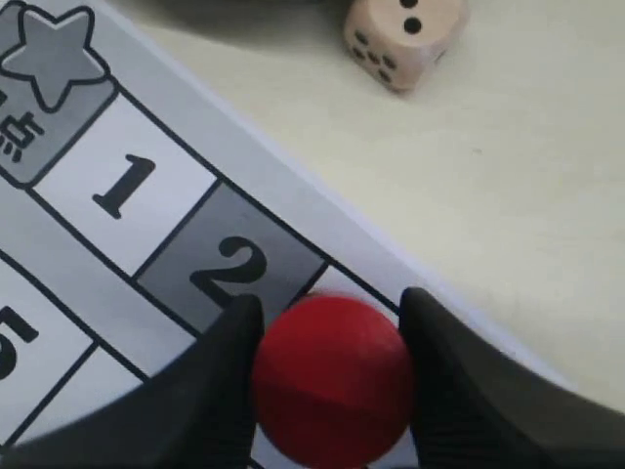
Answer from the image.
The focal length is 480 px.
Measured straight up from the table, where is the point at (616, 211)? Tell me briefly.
It's 0.0 cm up.
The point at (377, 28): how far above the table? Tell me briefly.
It's 2.8 cm up.
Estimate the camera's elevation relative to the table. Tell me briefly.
It's 16.1 cm up.
